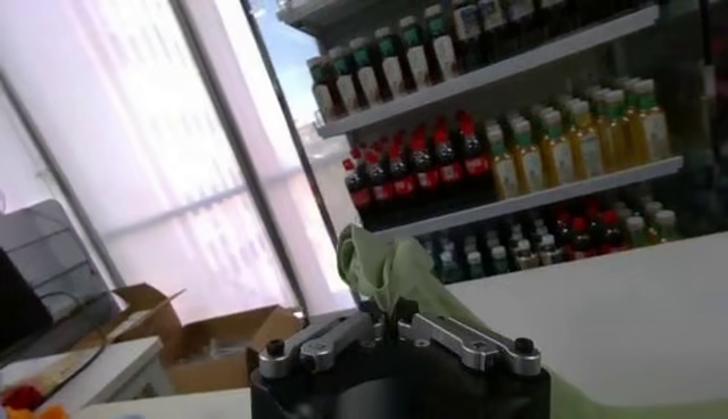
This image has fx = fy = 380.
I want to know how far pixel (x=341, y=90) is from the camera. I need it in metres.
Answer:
1.089 m.
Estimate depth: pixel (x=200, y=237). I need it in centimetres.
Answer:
213.8 cm.
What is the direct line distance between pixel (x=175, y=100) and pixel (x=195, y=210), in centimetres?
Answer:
58.9 cm.
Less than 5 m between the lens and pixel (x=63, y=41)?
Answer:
Yes.
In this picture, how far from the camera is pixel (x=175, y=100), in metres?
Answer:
1.885 m.
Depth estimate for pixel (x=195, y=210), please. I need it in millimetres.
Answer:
2083 mm.
